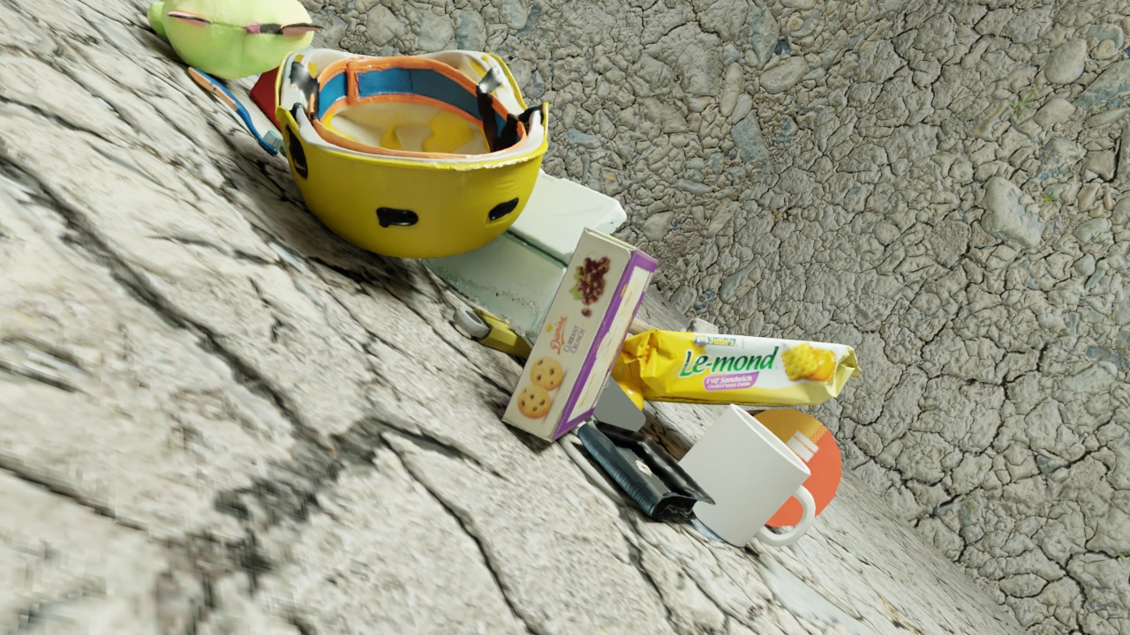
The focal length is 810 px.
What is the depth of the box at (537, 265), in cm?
70.9
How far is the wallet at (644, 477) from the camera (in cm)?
64.4
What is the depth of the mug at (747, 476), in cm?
72.5
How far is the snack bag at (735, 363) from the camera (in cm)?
85.9
